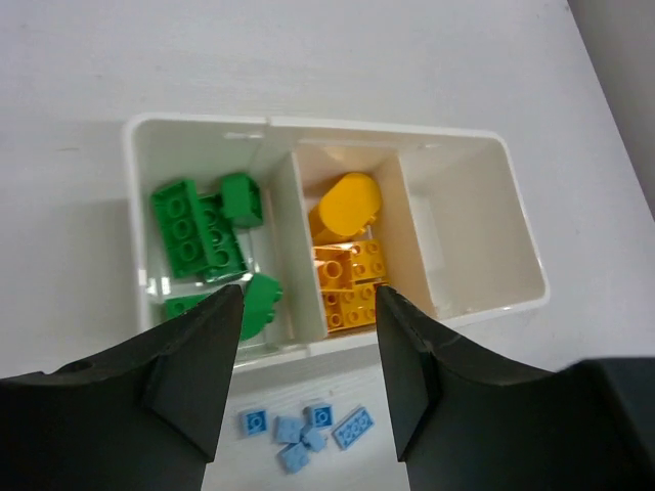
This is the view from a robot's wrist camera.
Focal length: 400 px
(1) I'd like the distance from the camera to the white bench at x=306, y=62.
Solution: The white bench at x=306, y=62 lies at roughly 382 millimetres from the camera.
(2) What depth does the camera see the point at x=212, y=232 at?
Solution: Along the camera's viewing axis, the point at x=212, y=232 is 289 millimetres out.
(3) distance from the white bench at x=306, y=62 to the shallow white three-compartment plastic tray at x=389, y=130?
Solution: The white bench at x=306, y=62 and the shallow white three-compartment plastic tray at x=389, y=130 are 158 millimetres apart.
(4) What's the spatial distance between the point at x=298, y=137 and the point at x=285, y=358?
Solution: The distance of the point at x=298, y=137 from the point at x=285, y=358 is about 138 millimetres.
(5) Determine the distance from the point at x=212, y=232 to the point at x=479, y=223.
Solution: The straight-line distance between the point at x=212, y=232 and the point at x=479, y=223 is 221 millimetres.
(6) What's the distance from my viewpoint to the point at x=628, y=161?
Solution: Relative to the camera, the point at x=628, y=161 sits at a depth of 576 millimetres.
